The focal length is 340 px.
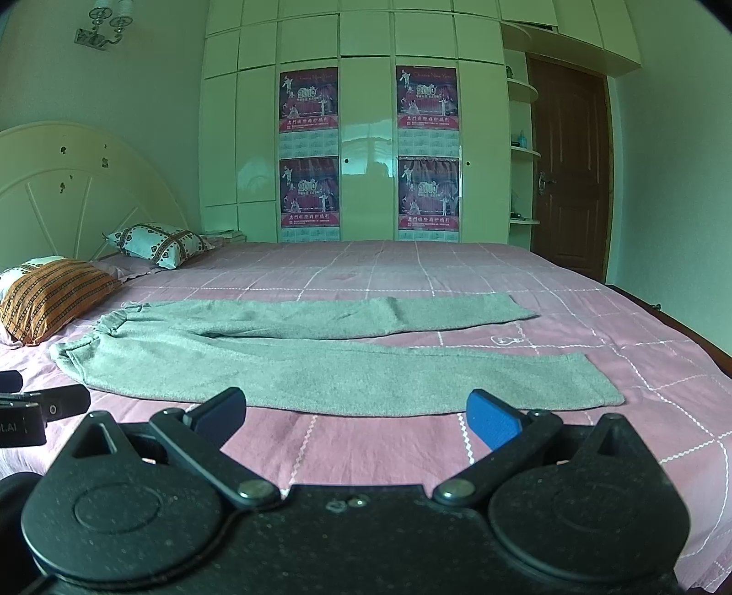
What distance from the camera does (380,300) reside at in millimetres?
744

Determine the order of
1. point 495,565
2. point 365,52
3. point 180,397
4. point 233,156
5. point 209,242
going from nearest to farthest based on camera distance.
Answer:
point 495,565 → point 180,397 → point 209,242 → point 365,52 → point 233,156

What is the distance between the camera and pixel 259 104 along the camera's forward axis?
1920mm

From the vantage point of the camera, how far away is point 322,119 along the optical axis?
1.942m

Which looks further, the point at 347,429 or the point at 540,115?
the point at 540,115

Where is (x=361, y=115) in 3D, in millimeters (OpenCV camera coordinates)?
(25, -1260, 1919)

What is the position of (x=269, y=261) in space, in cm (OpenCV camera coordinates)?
(-31.1, -18.3, 116.9)

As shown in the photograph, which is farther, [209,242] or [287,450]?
[209,242]

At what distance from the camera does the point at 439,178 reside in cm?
202.9

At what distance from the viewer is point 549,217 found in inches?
97.00

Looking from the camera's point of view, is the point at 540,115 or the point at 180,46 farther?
the point at 540,115

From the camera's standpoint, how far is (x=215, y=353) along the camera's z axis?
1.673 ft

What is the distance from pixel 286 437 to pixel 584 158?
3170mm

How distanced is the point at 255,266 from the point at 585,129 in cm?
293.8

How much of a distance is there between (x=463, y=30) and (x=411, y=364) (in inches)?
93.77

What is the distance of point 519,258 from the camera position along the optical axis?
1195mm

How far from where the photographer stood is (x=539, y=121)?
219.5 cm

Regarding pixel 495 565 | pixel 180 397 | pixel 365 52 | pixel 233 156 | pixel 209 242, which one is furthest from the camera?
pixel 233 156

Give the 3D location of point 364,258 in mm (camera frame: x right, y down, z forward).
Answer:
(23, -188, 1165)

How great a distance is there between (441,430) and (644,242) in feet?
9.660

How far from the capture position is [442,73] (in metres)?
1.772

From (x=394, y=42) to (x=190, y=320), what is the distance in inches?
85.37
